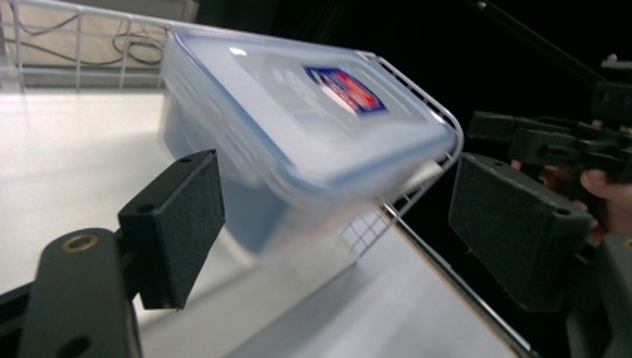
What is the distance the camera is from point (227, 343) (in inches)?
12.69

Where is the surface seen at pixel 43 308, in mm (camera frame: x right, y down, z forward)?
(-44, 21, 52)

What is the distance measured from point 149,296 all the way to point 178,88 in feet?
0.70

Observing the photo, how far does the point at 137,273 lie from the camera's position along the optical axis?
7.2cm

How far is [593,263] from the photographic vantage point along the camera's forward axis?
68 mm

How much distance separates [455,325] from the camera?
1.654ft

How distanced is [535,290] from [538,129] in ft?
0.87

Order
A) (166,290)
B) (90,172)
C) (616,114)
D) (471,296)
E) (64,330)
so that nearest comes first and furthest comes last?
(64,330) → (166,290) → (616,114) → (90,172) → (471,296)

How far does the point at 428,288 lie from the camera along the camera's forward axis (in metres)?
0.54

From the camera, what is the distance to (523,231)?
80 mm

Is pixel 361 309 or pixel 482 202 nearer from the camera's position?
pixel 482 202

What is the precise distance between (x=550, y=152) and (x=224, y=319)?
0.33 m

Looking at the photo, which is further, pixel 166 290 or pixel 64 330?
pixel 166 290

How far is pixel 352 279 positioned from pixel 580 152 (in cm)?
32.2

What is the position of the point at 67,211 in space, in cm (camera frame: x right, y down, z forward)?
(-25.7, 3.3, 33.2)

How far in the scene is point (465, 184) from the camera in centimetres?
10.1

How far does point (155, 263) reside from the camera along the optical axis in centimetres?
7.4
